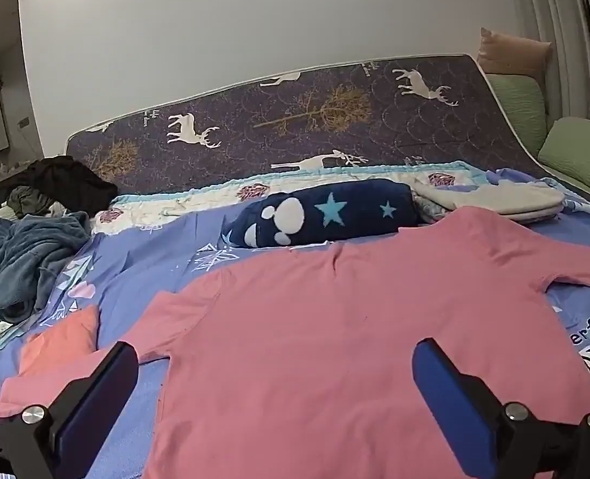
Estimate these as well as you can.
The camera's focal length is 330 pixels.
How far from the camera would you say the surface at (316, 411) is? (in inches) Format: JSON
Answer:
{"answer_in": 9.0}
How far does the camera sit from the surface at (428, 199)? (in inches) Format: JSON
Answer:
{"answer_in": 21.9}
Please give distance of the surface at (316, 411) from the surface at (66, 63). (in inches) Format: JSON
Answer:
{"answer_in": 77.8}
Out of the surface at (2, 310) and the surface at (66, 63), which one is the farther away? Format: JSON
Answer:
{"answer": "surface at (66, 63)"}
depth of the surface at (112, 375)
(in inches) Format: JSON
Answer:
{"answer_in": 3.3}
